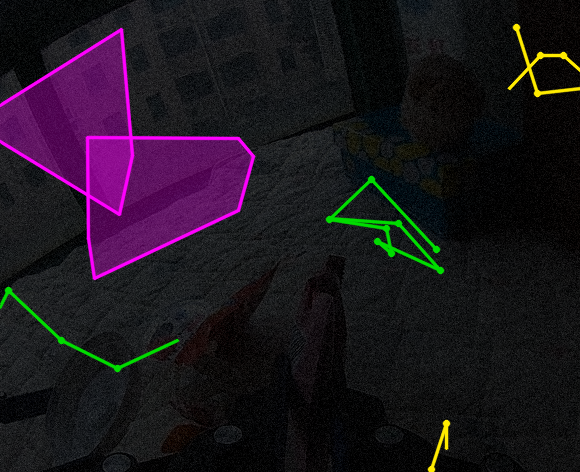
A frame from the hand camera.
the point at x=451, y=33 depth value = 716 mm
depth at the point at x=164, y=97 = 619 mm
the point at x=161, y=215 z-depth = 624 mm
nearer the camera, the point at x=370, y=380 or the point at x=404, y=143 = the point at x=370, y=380
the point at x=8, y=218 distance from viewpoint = 586 mm
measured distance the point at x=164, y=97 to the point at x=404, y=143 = 463 mm
